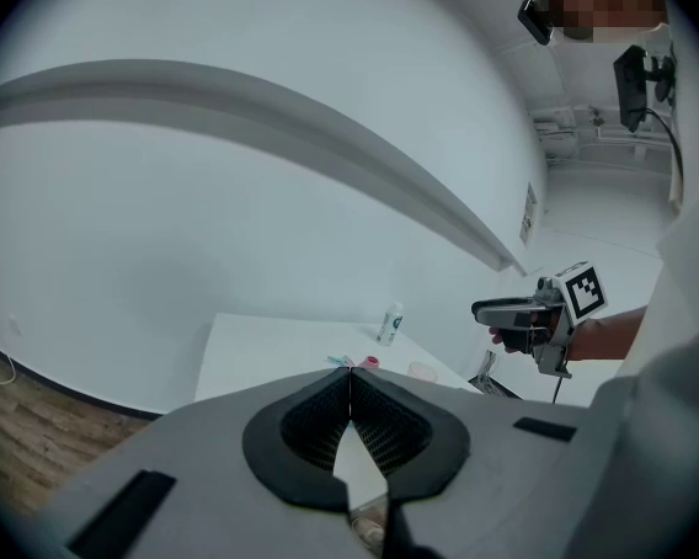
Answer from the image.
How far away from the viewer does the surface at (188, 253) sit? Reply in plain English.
51.2 cm or so.
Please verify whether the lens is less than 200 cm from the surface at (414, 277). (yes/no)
yes
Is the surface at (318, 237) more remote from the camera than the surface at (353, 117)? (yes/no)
yes
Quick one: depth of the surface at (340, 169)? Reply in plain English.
I'd say 66.8 cm.
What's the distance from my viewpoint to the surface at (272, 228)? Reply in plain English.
About 62.1 cm.
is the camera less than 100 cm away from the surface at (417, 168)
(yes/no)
yes
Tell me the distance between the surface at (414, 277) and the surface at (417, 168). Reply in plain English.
roughly 56.1 cm
